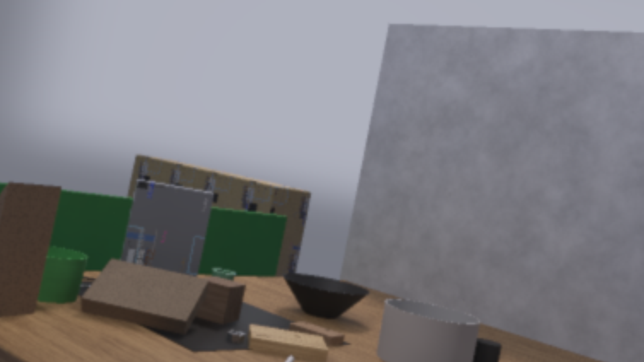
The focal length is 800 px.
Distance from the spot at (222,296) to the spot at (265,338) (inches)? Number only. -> 5.2
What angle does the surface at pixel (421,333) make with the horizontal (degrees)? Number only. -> 89
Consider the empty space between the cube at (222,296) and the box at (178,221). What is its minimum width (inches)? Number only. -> 1.8
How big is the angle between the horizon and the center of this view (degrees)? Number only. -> 1
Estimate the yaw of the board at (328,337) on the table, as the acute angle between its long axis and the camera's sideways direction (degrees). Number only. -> 33
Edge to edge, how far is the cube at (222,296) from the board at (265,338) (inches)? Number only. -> 2.1
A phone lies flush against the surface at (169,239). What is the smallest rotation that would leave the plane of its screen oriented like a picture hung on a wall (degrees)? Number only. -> 0
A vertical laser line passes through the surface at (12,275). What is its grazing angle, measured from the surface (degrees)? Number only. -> 0
